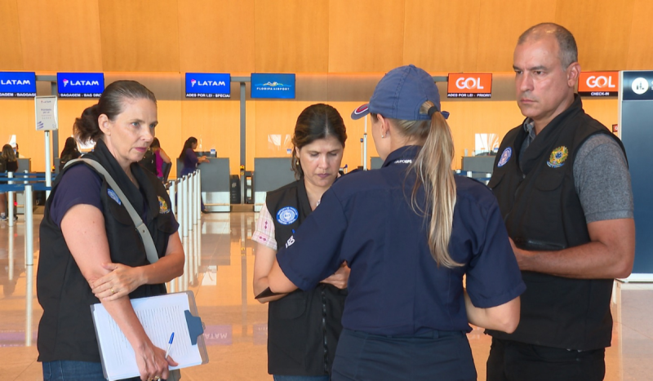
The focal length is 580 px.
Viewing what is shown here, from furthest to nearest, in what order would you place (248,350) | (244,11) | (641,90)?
(244,11), (641,90), (248,350)

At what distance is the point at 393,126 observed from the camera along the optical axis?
153 cm

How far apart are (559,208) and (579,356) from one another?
1.67 feet

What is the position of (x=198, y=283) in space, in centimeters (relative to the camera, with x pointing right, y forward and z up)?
(-133, 607, -97)

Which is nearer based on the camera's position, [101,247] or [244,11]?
[101,247]

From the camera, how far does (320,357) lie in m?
2.02

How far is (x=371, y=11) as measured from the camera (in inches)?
575

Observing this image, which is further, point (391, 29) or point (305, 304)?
point (391, 29)

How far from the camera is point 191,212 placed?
10.0 metres

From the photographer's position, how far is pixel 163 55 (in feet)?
47.4

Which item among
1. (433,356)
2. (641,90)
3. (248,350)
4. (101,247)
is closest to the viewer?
(433,356)

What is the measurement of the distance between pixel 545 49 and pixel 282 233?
1118 mm

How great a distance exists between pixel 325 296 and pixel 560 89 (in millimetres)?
1096

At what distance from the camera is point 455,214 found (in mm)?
1423

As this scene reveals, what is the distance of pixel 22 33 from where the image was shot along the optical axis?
14.1 meters

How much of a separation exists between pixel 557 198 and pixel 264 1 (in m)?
13.6

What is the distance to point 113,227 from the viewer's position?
6.04ft

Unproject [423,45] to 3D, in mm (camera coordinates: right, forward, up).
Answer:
(2453, 14750, 3685)

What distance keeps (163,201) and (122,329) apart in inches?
20.6

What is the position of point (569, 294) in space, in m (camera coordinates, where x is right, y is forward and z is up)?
(0.82, 1.97, -0.35)

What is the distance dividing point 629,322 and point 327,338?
3.78m

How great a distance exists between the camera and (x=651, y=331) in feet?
15.0

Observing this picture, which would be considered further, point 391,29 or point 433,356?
point 391,29
